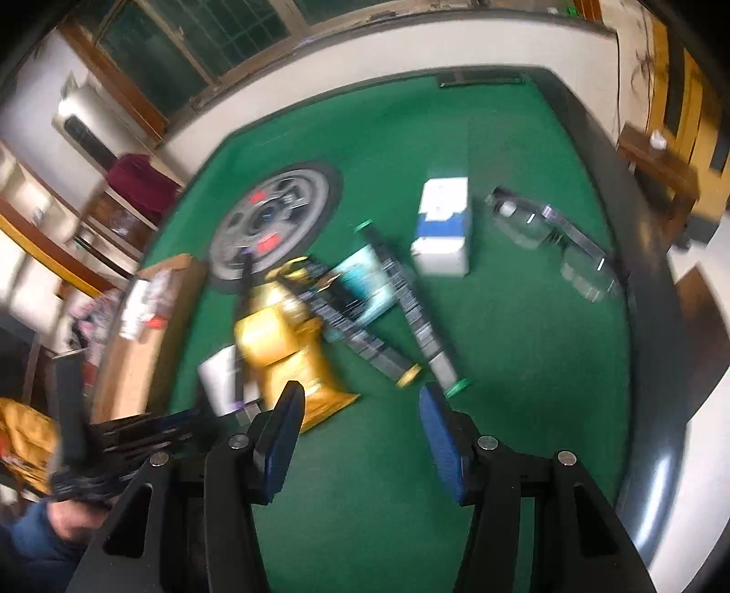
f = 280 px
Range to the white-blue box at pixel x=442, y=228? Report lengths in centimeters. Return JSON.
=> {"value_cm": 18.6}
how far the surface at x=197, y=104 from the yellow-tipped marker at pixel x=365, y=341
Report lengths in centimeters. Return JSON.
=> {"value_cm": 173.2}
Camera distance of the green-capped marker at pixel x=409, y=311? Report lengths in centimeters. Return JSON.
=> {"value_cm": 18.7}
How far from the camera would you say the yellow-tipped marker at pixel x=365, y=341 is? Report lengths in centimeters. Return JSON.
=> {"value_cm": 18.7}
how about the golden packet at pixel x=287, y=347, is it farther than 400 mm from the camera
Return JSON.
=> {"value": false}
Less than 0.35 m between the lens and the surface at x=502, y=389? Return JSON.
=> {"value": true}
